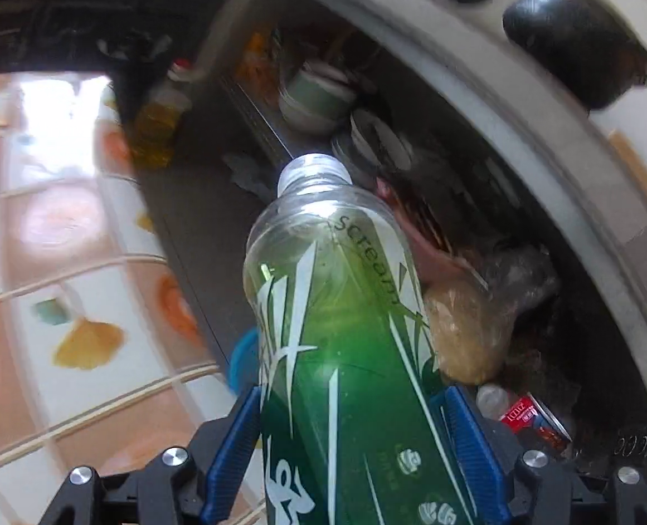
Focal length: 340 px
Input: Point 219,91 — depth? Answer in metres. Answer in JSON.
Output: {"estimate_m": 0.895}
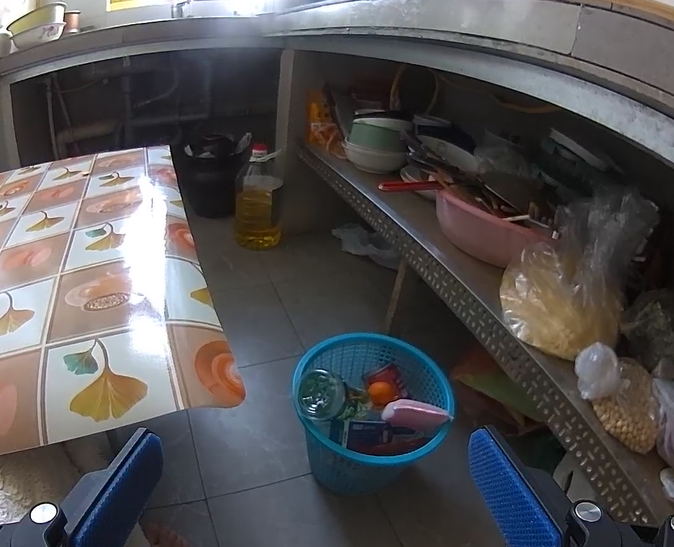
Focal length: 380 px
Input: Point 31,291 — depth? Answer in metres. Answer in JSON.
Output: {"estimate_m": 0.258}
